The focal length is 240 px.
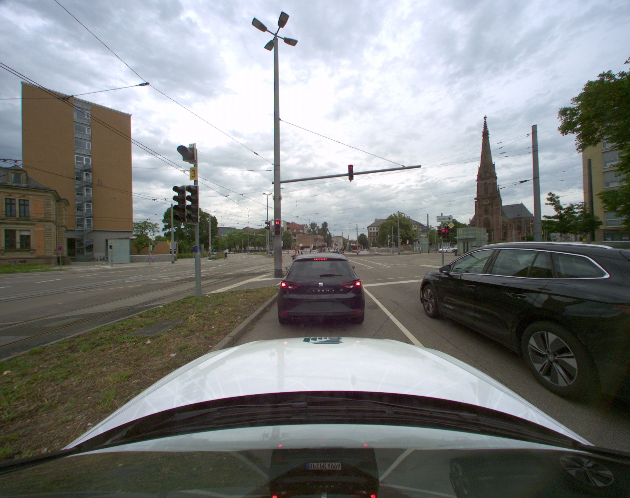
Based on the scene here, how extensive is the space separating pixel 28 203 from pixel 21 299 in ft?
124

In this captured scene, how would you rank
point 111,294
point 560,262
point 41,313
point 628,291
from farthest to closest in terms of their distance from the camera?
point 111,294 → point 41,313 → point 560,262 → point 628,291

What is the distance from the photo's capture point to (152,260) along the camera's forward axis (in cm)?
4464

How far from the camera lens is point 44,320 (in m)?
5.72

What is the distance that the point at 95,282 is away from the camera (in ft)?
46.7

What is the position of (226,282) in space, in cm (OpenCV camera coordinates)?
(-496, 182, 1260)

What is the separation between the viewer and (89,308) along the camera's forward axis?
7112 millimetres

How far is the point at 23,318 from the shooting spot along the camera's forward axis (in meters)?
6.00

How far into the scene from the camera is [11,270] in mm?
28407

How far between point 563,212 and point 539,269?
23583 mm

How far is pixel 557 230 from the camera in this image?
20.6 metres

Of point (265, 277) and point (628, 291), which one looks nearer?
point (628, 291)

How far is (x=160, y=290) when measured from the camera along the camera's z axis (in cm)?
1022

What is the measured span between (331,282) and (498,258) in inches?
104

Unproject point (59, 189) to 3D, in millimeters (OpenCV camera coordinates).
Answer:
(-58493, -12892, 53112)

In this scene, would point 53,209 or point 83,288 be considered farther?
point 53,209

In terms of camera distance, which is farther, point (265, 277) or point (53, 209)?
point (53, 209)

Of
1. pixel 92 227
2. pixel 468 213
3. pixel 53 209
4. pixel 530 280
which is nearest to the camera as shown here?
pixel 530 280

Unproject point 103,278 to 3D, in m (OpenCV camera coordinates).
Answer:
(-14.99, 2.10, 16.36)

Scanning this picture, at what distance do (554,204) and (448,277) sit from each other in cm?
2461

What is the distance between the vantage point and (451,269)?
181 inches

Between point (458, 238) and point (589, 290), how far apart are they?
1562 inches

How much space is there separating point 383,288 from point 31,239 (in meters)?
48.1
